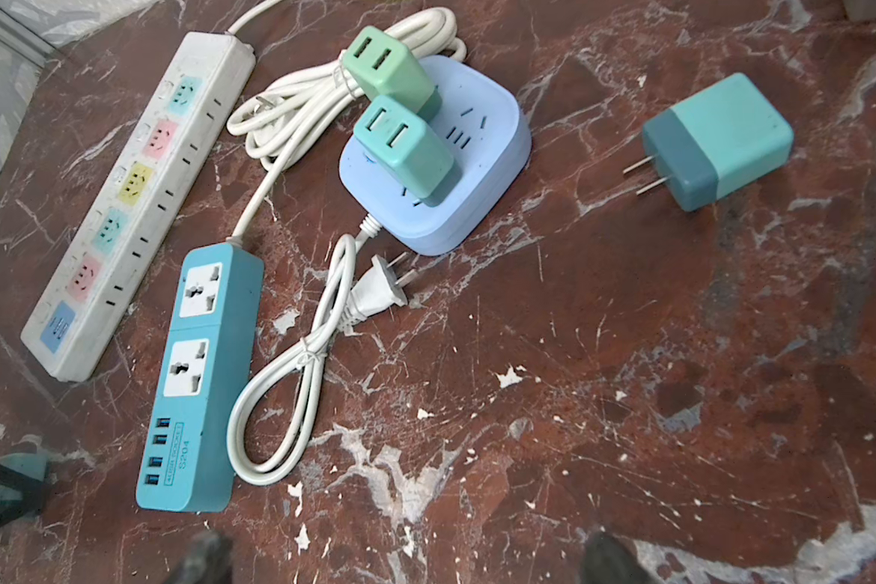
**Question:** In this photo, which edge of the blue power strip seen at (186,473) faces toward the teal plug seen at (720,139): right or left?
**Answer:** right

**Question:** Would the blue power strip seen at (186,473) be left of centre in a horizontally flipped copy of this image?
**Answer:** no

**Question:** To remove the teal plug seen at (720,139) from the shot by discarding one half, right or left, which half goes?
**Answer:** right

